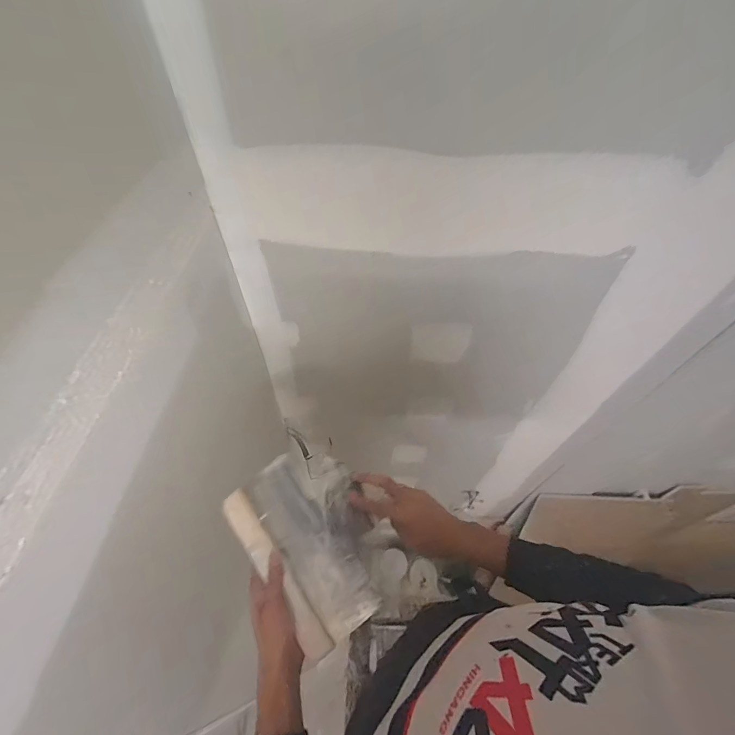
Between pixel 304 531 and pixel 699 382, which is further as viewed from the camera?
pixel 699 382

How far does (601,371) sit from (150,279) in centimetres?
121.2

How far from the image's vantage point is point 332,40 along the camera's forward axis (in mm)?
442

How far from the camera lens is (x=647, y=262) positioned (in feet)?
2.655

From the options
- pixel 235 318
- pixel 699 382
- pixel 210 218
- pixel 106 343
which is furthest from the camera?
pixel 699 382

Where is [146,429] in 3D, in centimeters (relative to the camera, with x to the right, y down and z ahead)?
(-27.3, 7.6, 42.2)

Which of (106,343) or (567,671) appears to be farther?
(106,343)

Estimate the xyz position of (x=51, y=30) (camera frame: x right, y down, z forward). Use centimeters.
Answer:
(-34.8, -37.1, 37.6)

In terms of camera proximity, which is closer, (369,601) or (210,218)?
(369,601)

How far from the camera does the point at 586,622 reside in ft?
0.835

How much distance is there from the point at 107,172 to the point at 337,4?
1.172 feet

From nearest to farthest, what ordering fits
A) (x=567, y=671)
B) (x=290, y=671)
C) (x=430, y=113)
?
(x=567, y=671) → (x=290, y=671) → (x=430, y=113)

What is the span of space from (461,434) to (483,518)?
0.642 metres

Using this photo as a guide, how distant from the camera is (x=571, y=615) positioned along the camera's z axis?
272 millimetres

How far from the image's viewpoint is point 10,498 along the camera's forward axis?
258 millimetres

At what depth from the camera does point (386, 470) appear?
1.182 m

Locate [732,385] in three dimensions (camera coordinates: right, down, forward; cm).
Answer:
(102.4, 5.1, 95.9)

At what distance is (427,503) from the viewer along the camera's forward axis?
20.61 inches

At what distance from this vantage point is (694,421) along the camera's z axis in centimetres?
113.6

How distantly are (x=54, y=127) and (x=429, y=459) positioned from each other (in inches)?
48.11

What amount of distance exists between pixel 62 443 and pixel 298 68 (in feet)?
1.718

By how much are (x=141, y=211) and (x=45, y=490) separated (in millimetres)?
296

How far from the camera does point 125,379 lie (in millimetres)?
369
